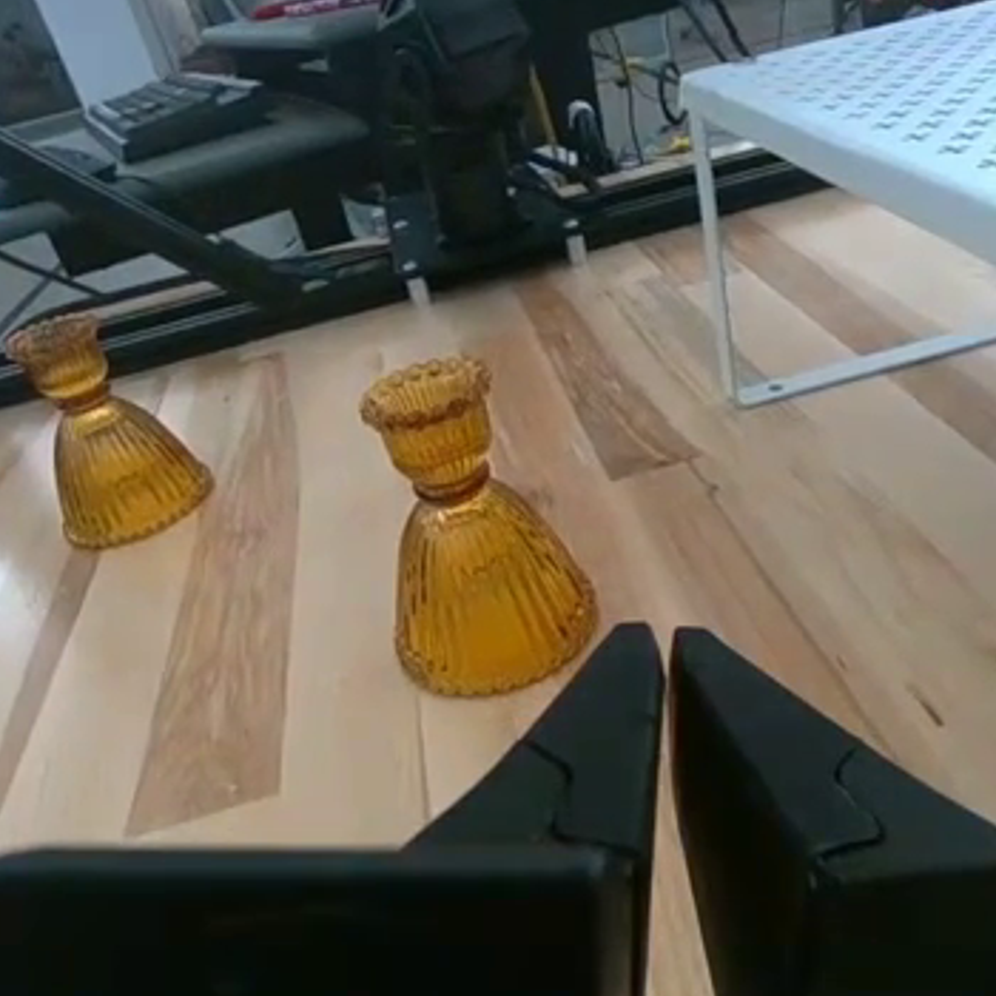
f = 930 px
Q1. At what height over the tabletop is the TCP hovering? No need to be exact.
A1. about 12 cm

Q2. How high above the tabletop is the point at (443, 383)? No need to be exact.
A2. about 9 cm

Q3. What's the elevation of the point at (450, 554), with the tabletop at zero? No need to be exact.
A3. about 4 cm

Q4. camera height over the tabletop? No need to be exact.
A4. about 20 cm

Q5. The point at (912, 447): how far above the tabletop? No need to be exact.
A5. about 0 cm

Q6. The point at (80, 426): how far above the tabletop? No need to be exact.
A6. about 5 cm

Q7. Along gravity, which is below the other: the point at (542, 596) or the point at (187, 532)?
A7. the point at (187, 532)

